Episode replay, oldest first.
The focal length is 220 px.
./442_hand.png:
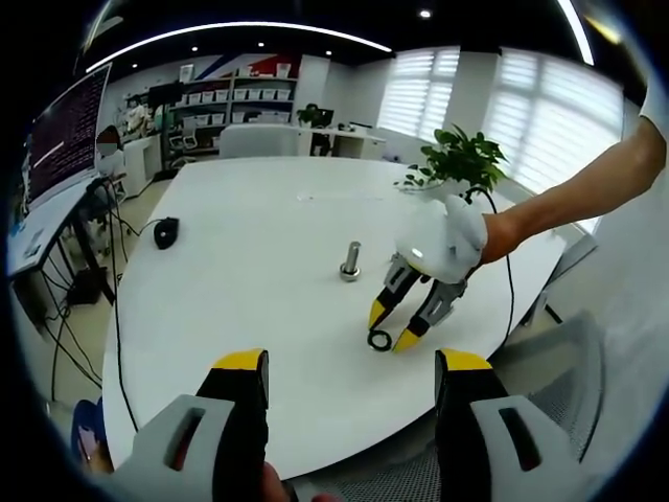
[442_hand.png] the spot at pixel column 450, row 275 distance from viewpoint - 0.183 m
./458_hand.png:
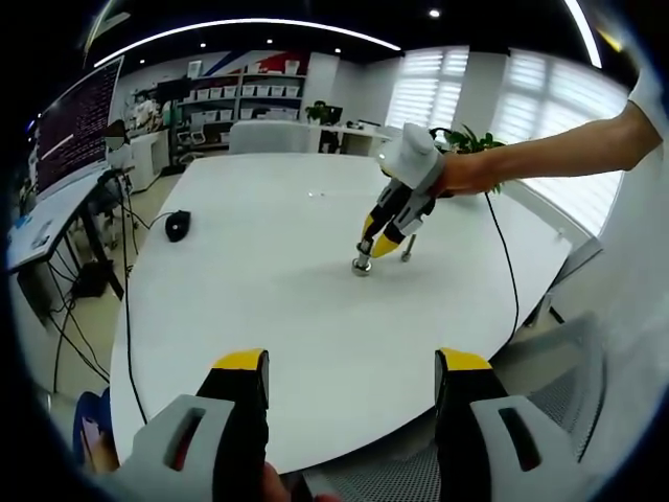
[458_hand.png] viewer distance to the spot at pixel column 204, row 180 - 0.623 m
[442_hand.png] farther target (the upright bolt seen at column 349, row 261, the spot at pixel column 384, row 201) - The spot at pixel column 384, row 201
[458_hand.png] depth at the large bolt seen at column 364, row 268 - 0.379 m
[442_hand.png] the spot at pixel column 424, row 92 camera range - 2.621 m
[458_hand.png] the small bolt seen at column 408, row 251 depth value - 0.435 m
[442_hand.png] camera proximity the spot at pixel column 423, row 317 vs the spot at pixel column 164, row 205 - The spot at pixel column 423, row 317
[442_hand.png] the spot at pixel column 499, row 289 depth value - 0.432 m
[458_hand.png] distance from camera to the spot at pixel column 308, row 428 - 0.173 m
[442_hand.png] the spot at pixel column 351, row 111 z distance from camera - 4.387 m
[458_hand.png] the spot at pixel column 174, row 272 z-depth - 0.294 m
